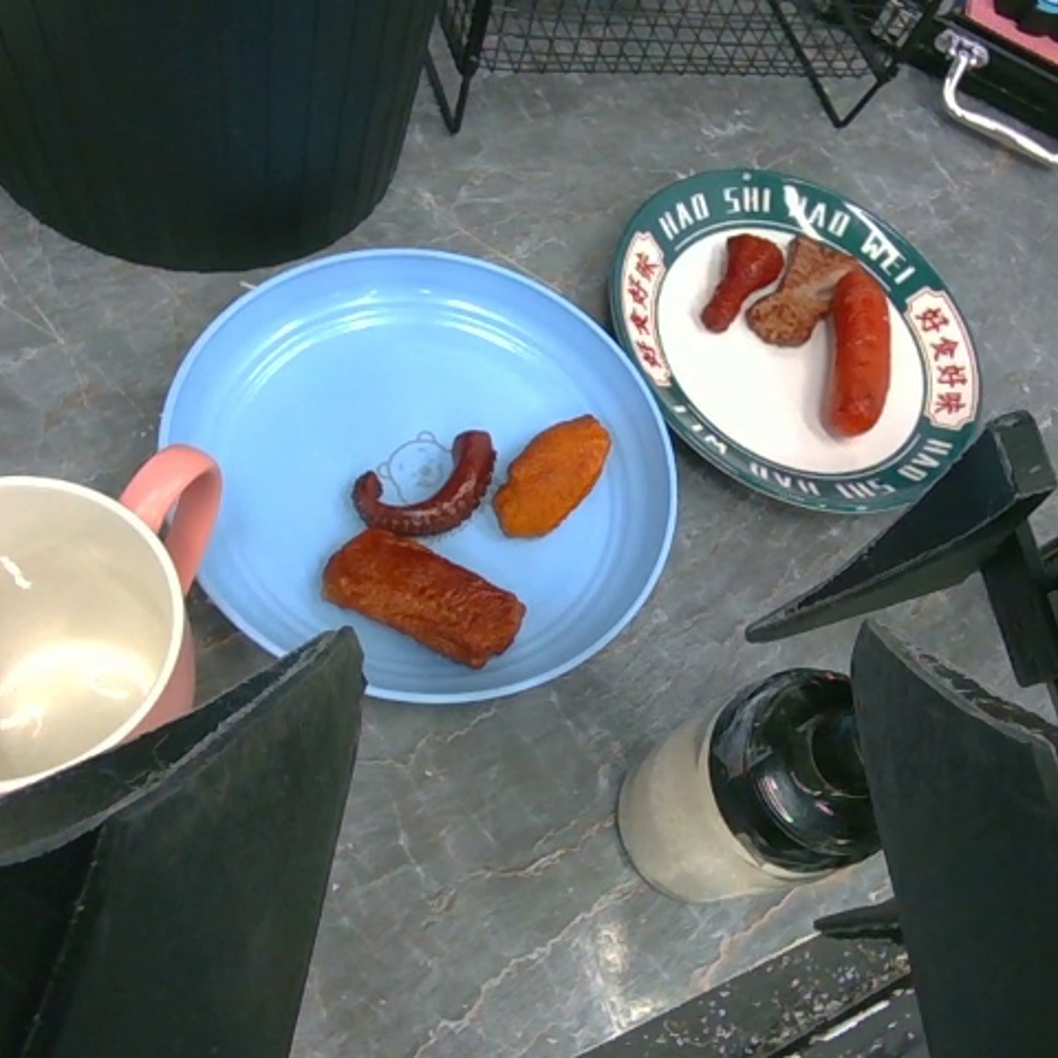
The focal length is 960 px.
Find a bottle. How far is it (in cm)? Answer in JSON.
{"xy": [746, 805], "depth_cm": 27.2}
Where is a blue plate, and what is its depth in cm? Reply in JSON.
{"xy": [389, 351], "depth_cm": 40.7}
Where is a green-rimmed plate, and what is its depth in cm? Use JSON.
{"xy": [739, 386], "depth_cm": 46.1}
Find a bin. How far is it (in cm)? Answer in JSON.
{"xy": [181, 122], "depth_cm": 33.1}
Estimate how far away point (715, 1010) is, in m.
0.347
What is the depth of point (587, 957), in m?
0.339
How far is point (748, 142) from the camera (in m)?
0.549
